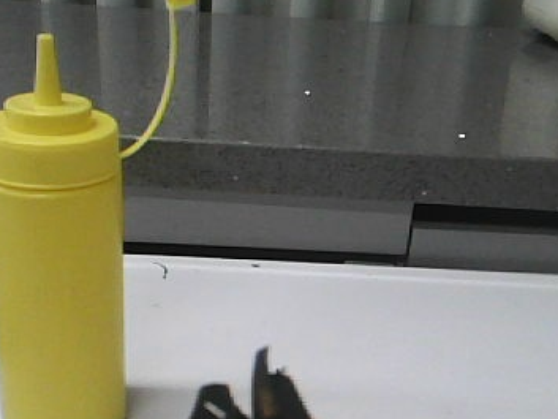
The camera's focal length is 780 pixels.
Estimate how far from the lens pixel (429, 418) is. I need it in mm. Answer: 443
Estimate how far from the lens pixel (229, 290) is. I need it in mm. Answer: 563
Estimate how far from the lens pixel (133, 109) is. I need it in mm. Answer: 636
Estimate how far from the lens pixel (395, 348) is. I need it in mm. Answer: 508
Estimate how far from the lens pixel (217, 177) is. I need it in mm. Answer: 576
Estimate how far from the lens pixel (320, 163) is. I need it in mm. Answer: 575
